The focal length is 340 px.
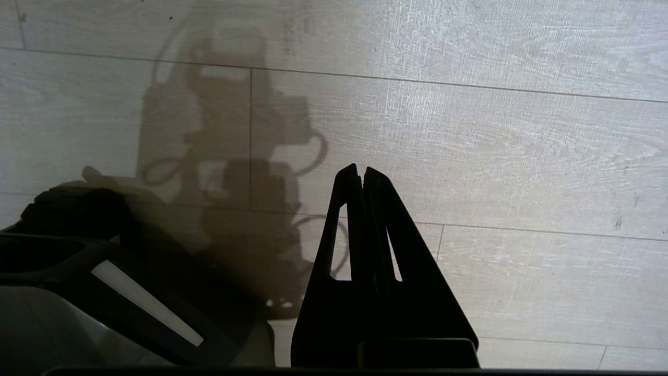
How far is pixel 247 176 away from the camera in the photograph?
480 millimetres

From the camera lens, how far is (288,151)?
0.469 metres

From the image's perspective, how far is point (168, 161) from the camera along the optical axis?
475 millimetres

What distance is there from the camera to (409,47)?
0.429 meters

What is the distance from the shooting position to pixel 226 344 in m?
0.340

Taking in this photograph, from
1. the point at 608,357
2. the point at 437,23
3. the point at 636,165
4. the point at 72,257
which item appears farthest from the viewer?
the point at 608,357

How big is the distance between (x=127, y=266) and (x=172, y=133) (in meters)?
0.214

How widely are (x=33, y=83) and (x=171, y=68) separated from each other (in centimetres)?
18.8

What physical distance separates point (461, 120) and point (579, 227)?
254 millimetres

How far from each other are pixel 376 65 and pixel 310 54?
8.5 centimetres

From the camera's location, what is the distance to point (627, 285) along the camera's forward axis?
1.758 feet

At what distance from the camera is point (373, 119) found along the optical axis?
1.495 feet

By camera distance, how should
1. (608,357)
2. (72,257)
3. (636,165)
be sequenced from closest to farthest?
(72,257), (636,165), (608,357)

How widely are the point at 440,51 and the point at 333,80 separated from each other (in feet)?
0.465

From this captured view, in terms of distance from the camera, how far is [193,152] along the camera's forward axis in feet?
1.545

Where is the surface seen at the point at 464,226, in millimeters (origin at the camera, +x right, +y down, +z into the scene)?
(189, 57, 500)

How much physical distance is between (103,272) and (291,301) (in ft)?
1.004

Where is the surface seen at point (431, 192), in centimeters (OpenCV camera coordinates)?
(13.6, 0.7, 48.5)

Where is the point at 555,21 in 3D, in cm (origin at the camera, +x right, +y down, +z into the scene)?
(27.3, -20.7, 41.9)

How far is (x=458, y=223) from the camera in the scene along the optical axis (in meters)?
0.498

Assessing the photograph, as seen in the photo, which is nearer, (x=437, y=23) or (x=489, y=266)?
(x=437, y=23)

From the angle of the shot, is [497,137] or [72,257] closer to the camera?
[72,257]

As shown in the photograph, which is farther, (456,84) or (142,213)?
(142,213)
